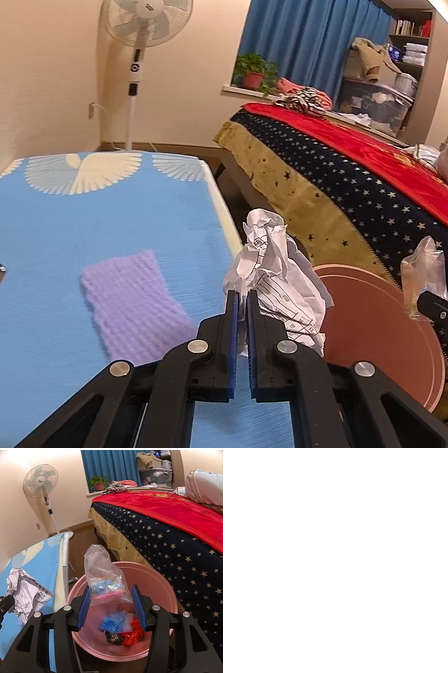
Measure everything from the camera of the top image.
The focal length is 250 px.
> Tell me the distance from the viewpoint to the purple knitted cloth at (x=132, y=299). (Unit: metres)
Somewhere near 0.215 m.
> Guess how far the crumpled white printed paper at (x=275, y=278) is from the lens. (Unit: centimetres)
13.1 cm from the camera.
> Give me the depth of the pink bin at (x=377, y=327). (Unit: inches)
12.8 in.
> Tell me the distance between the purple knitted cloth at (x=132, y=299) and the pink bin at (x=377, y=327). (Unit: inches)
It's about 14.3 in.
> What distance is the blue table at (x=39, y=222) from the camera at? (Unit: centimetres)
29.3 cm.
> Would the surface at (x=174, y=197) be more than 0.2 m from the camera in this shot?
Yes.
